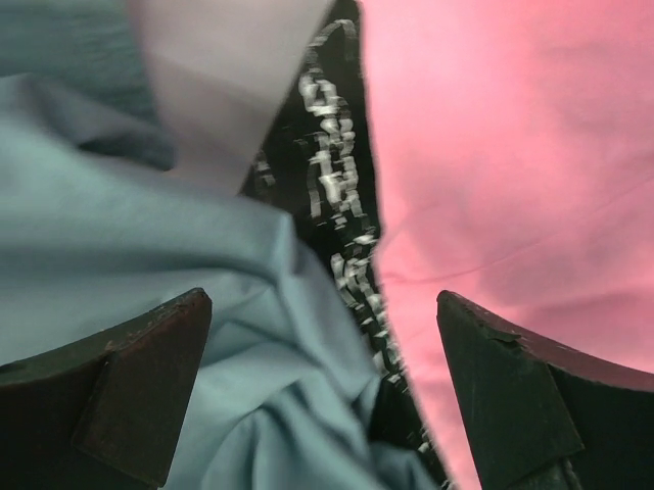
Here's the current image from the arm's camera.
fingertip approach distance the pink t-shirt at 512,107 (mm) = 59
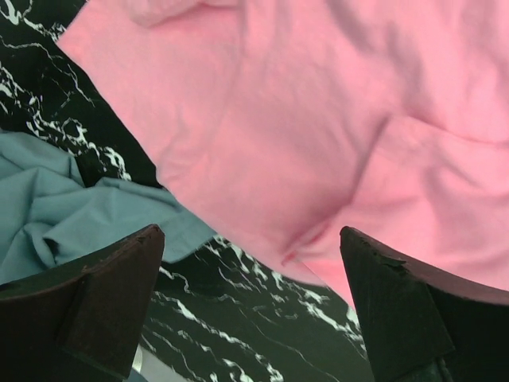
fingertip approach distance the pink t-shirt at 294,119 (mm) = 123
